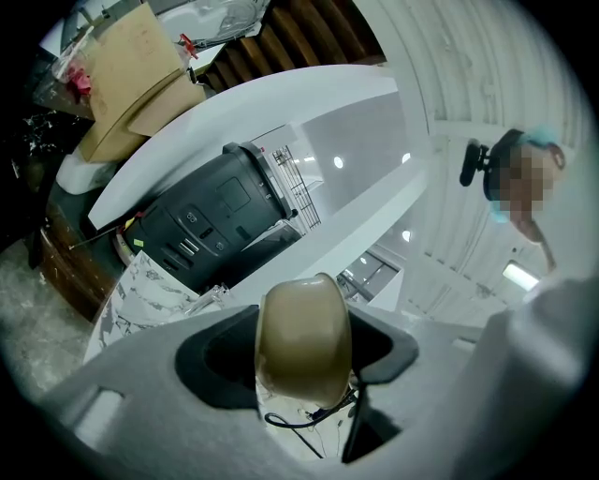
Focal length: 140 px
<question>What depth does the camera see the black plastic bin near column 210, row 225 at? Use inches. Use a full sentence.</question>
<answer>The distance between the lens and the black plastic bin near column 210, row 225 is 27.1 inches.</answer>
<question>what depth is the surface at column 292, row 188 at
Use inches. Use a full sentence.</question>
<answer>From where the picture was taken, the surface at column 292, row 188 is about 238.2 inches away.</answer>
<question>Compute the depth of the surface at column 313, row 317 in camera coordinates. Use inches. Use a full sentence.</question>
<answer>Seen from the camera, the surface at column 313, row 317 lies at a depth of 3.7 inches.</answer>
<question>Which one is closer up, the surface at column 207, row 276 or the surface at column 348, row 183? Use a full sentence.</question>
<answer>In this photo, of the surface at column 207, row 276 and the surface at column 348, row 183, the one closer to the camera is the surface at column 207, row 276.</answer>
<question>The surface at column 246, row 233 is how far from the camera? Use inches. Use a full sentence.</question>
<answer>Seen from the camera, the surface at column 246, row 233 lies at a depth of 33.0 inches.</answer>
<question>depth from camera for the surface at column 365, row 144
Use inches. Use a full sentence.</question>
<answer>Measured from the camera, the surface at column 365, row 144 is 147.7 inches away.</answer>
<question>Kindly provide the distance between the surface at column 178, row 251 and the black plastic bin near column 210, row 225. Use inches. Use a full sentence.</question>
<answer>The vector from the surface at column 178, row 251 to the black plastic bin near column 210, row 225 has a length of 9.5 inches.</answer>
<question>how far between the surface at column 207, row 276 and the surface at column 348, row 183
Use inches. Use a full sentence.</question>
<answer>A string stretched from the surface at column 207, row 276 to the surface at column 348, row 183 would measure 221.1 inches.</answer>
